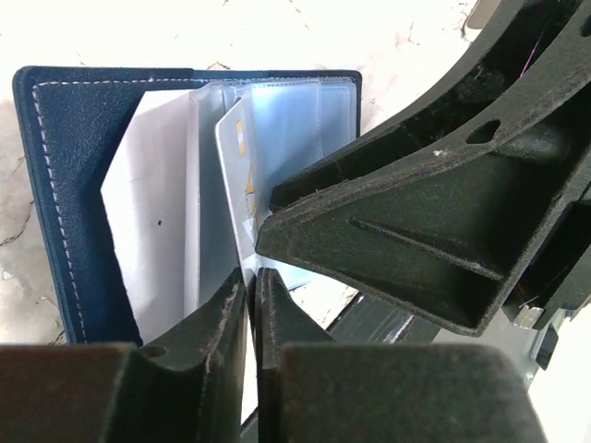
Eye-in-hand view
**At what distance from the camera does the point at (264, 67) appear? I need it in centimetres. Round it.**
16 centimetres

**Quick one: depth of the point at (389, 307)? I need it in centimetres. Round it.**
29 centimetres

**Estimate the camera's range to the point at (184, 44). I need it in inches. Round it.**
5 inches

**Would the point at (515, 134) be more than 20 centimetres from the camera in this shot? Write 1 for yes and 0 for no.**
0

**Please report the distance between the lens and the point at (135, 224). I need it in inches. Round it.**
5 inches

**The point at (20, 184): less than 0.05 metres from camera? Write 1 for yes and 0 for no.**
0

